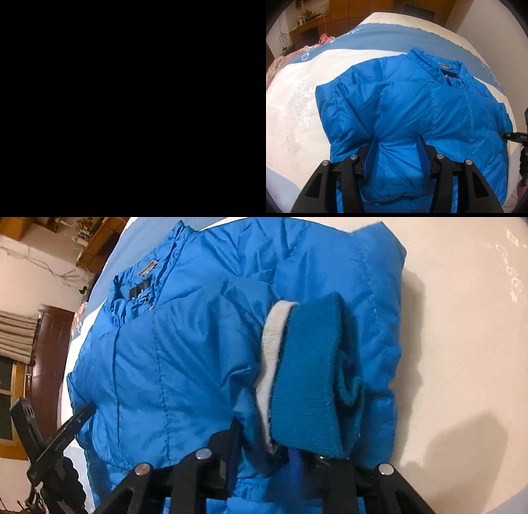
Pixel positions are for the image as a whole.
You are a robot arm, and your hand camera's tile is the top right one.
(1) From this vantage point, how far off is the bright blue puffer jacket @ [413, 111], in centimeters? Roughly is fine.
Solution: Around 11 cm.
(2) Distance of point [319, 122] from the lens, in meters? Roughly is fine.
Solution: 0.13 m, roughly.
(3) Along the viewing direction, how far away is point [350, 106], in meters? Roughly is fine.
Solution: It's roughly 0.10 m from the lens.
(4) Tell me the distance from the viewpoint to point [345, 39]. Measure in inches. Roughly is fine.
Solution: Roughly 9 in from the viewpoint.
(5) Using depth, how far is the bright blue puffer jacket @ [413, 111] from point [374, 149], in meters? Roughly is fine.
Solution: Looks like 0.06 m.
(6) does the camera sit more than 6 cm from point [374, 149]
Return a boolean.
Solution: true
